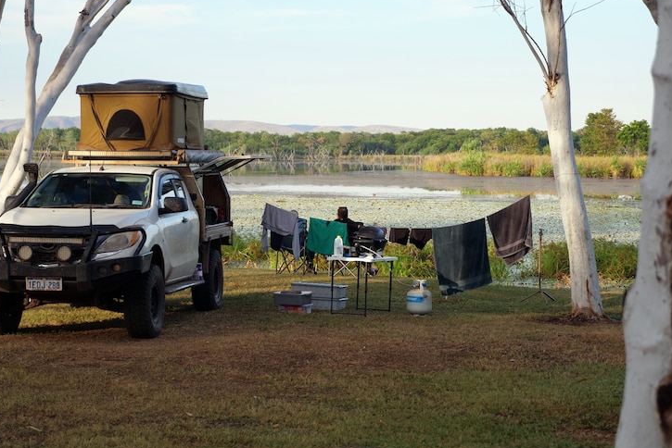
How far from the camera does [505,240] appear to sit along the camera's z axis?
572 inches

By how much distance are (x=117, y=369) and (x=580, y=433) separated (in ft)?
13.1

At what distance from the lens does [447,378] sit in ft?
27.7

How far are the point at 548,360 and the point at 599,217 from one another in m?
24.3

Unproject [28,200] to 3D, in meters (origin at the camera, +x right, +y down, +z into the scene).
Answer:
(-3.40, -0.26, 10.97)

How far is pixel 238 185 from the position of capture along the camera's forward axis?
53391 mm

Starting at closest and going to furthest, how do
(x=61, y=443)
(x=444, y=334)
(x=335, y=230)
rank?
1. (x=61, y=443)
2. (x=444, y=334)
3. (x=335, y=230)

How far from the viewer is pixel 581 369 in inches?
356

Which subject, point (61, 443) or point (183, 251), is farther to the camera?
point (183, 251)

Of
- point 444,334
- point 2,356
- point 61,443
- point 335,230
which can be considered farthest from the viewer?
point 335,230

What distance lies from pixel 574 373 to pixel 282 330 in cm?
352

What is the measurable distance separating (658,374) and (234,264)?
1796 cm

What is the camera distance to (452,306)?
45.5 ft

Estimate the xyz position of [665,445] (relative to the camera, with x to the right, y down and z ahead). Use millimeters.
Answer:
(1168, 786, 3566)

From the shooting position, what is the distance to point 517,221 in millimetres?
14433

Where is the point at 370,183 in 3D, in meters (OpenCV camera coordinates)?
(2.01, -2.37, 58.78)

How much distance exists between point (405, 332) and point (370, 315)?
171cm

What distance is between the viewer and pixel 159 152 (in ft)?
39.9

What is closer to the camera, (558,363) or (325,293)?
(558,363)

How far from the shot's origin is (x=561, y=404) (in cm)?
749

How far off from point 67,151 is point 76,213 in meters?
2.22

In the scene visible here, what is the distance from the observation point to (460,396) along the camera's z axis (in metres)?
7.71

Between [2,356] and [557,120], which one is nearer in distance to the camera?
[2,356]
